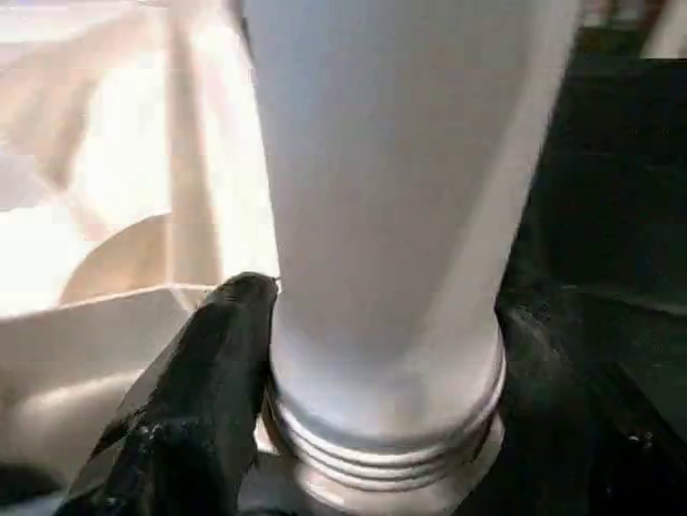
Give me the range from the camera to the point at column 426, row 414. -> Its depth is about 2.9 inches.
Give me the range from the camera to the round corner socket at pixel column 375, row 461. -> Its depth is about 3.1 inches.
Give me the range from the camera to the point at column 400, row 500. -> Its depth is about 3.2 inches.
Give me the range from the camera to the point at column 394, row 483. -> Its depth is about 3.1 inches.
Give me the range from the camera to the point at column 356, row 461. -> Its depth is about 3.1 inches.
